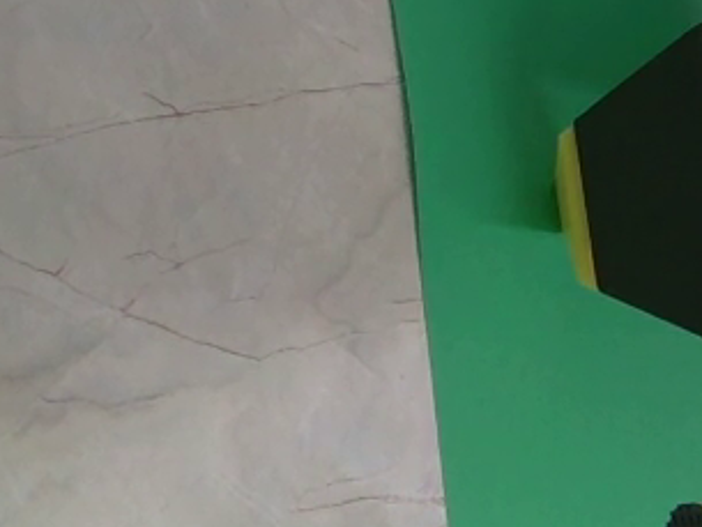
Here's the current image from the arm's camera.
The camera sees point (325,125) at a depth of 19.3 centimetres.
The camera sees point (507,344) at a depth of 22.2 centimetres.
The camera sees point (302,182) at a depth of 18.9 centimetres.
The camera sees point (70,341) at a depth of 15.8 centimetres.
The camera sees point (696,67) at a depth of 17.3 centimetres.
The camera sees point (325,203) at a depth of 19.2 centimetres.
